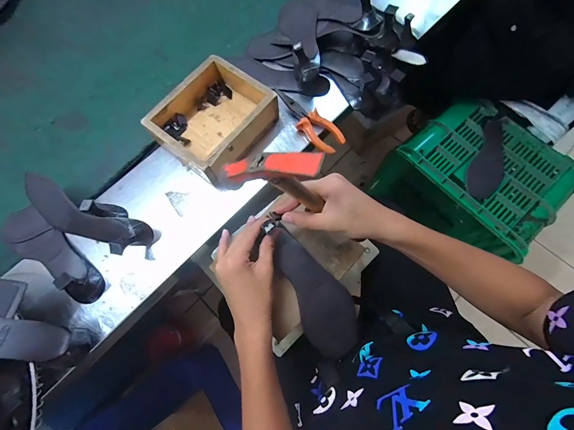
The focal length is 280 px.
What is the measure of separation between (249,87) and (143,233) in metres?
0.302

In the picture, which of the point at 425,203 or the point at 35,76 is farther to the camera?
the point at 425,203

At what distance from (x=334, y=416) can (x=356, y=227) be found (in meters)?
0.211

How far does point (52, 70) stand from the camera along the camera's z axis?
59.9cm

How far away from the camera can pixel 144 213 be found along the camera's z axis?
1.566 ft

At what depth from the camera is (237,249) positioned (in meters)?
0.349

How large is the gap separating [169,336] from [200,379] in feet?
0.692

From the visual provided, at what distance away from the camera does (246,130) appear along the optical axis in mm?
464

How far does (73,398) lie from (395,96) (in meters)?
1.216

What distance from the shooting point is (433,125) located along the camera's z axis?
0.770m

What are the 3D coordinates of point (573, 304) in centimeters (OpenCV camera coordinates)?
(29.2, 9.2, 28.7)

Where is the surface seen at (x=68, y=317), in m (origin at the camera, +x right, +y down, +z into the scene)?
(-0.335, 0.157, 0.430)

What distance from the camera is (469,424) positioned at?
203mm

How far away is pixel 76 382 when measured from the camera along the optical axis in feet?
2.900

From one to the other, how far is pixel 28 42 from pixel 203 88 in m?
0.447

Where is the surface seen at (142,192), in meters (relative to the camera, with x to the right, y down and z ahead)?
(-0.251, -0.038, 0.487)

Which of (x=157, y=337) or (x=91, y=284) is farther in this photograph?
(x=157, y=337)

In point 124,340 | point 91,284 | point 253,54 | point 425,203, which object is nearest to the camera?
point 91,284

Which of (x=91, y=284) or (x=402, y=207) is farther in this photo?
(x=402, y=207)

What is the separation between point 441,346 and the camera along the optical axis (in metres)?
0.338

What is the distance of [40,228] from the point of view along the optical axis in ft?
1.535

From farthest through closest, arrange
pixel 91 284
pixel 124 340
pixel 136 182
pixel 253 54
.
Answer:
1. pixel 124 340
2. pixel 253 54
3. pixel 136 182
4. pixel 91 284

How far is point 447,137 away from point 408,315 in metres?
0.515
